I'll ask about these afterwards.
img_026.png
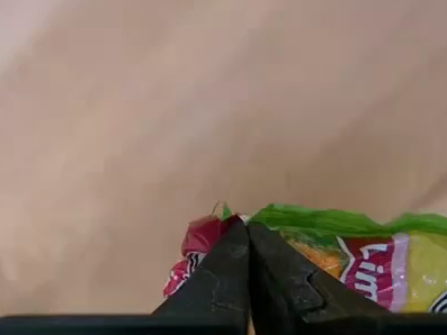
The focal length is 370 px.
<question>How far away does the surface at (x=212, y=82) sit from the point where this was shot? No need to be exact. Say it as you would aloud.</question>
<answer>One hundred seventy-six millimetres</answer>
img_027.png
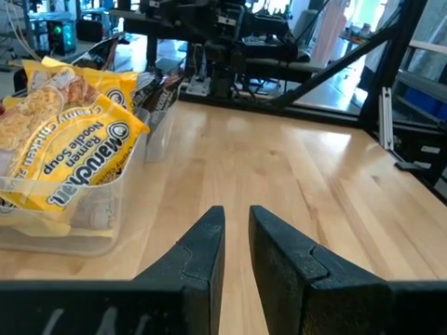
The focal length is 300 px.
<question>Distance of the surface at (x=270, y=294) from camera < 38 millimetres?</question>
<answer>No</answer>
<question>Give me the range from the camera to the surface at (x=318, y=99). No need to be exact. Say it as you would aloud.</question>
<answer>Eight hundred thirty-nine millimetres</answer>
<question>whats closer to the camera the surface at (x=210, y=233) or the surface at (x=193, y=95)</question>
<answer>The surface at (x=210, y=233)</answer>
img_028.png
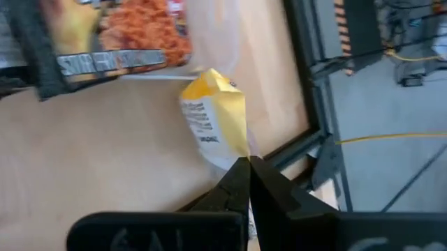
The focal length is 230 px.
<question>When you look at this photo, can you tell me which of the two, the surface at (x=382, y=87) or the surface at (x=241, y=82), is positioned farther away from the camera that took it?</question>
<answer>The surface at (x=382, y=87)</answer>
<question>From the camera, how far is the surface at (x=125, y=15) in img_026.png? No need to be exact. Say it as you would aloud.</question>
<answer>One hundred seventy-seven millimetres</answer>
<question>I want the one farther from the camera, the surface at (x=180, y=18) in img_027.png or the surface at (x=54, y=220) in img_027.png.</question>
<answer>The surface at (x=180, y=18) in img_027.png</answer>
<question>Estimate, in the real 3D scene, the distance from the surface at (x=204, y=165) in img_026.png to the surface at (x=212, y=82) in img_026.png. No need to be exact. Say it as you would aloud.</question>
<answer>Forty millimetres</answer>
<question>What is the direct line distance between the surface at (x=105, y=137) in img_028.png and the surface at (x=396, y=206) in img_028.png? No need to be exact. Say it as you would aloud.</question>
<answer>Two thousand eight hundred seventy-five millimetres</answer>
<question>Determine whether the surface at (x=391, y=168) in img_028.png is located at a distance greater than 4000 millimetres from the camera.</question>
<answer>No</answer>
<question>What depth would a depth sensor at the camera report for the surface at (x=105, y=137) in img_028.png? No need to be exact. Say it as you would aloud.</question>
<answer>One hundred ninety-one millimetres</answer>
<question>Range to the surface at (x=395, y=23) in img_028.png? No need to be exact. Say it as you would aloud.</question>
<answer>One thousand eight hundred ninety-seven millimetres</answer>
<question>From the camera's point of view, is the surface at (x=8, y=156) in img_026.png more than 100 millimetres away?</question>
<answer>Yes</answer>
